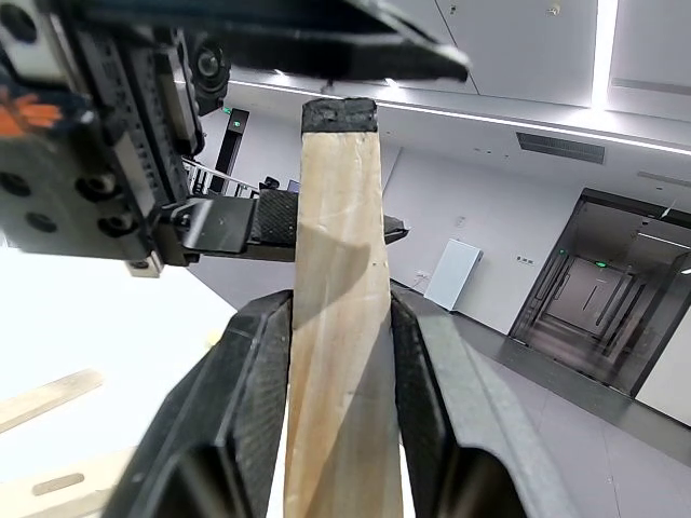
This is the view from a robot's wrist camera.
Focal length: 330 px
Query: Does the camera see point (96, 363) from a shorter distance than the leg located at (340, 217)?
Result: no
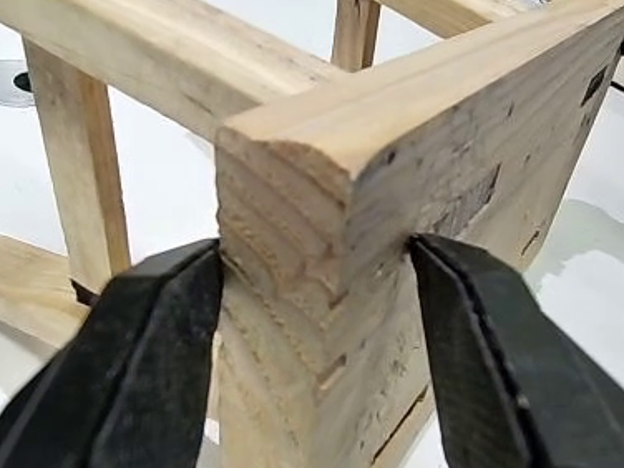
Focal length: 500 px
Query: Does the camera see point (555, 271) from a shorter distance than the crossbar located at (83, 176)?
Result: no
